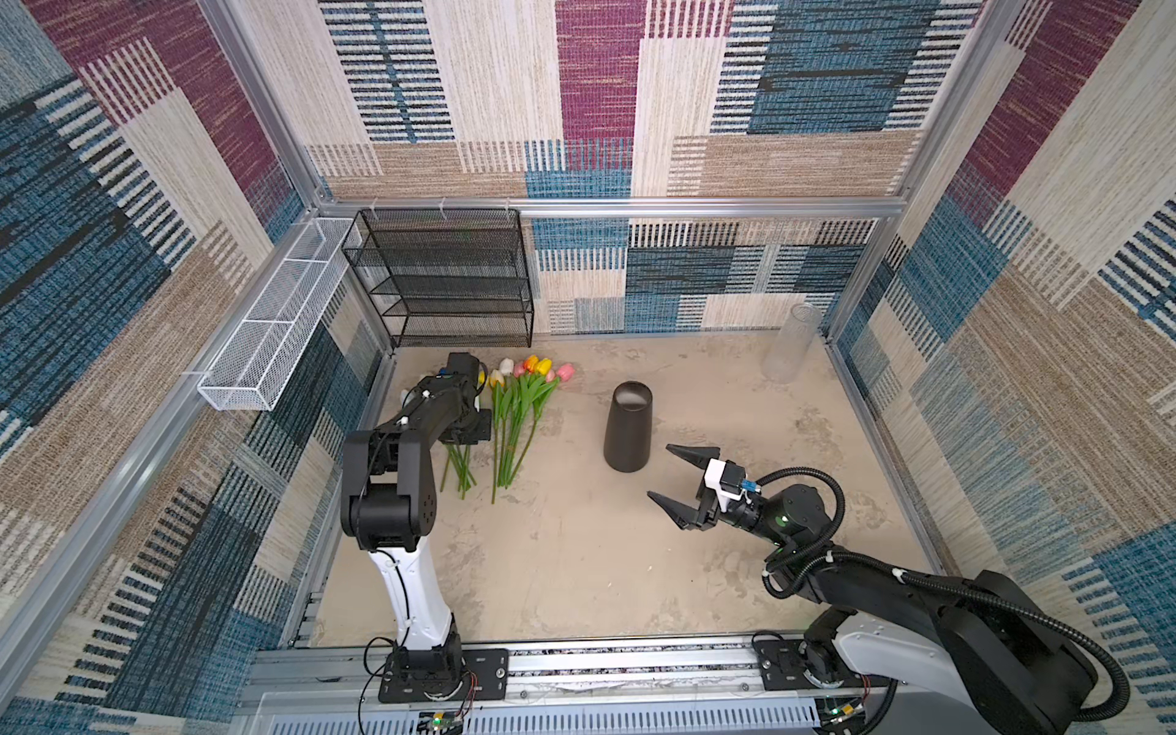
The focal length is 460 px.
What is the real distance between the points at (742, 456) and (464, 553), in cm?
60.5
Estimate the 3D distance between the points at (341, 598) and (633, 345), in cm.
85.2
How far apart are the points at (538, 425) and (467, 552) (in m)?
0.308
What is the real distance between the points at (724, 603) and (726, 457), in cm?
30.3
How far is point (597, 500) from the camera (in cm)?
94.9
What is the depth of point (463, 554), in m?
0.872
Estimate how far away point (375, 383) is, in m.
1.204
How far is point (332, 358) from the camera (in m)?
1.014
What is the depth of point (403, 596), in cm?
58.4
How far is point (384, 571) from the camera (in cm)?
56.5
